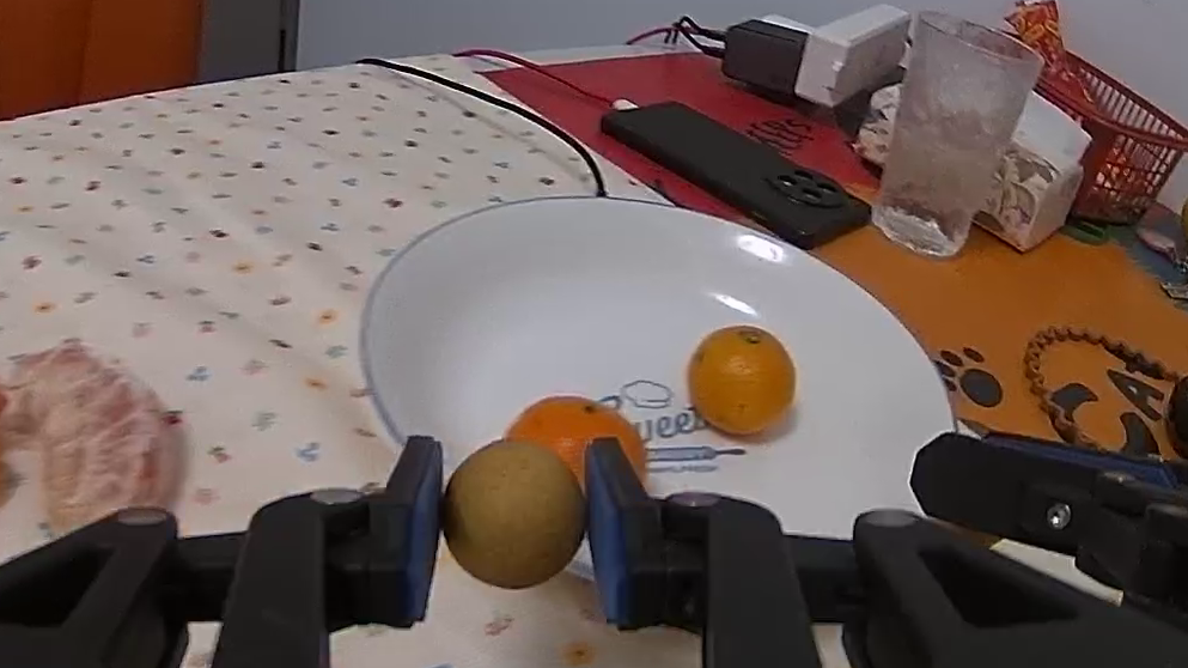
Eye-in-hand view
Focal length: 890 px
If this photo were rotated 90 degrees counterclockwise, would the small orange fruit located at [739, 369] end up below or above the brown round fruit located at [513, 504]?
above
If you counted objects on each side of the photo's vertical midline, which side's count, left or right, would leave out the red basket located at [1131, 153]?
left
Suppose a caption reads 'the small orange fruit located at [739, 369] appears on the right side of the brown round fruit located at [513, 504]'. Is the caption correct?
yes
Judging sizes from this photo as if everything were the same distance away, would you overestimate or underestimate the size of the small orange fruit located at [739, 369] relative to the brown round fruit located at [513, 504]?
underestimate
